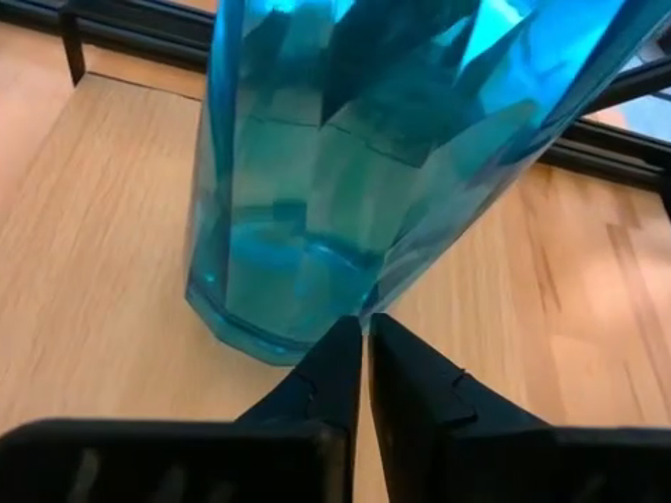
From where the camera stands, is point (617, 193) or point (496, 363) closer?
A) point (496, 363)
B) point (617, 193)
A) point (496, 363)

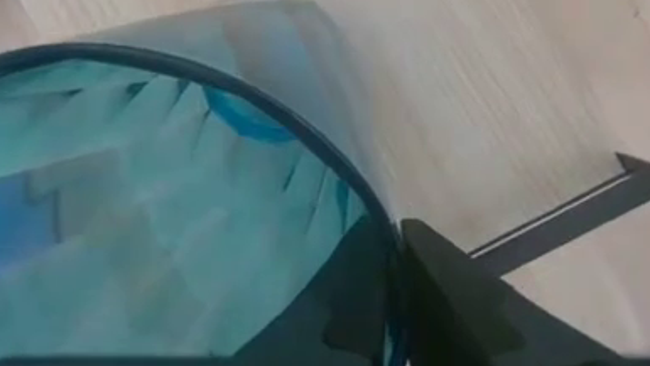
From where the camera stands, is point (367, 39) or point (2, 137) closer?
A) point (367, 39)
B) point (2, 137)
B) point (2, 137)

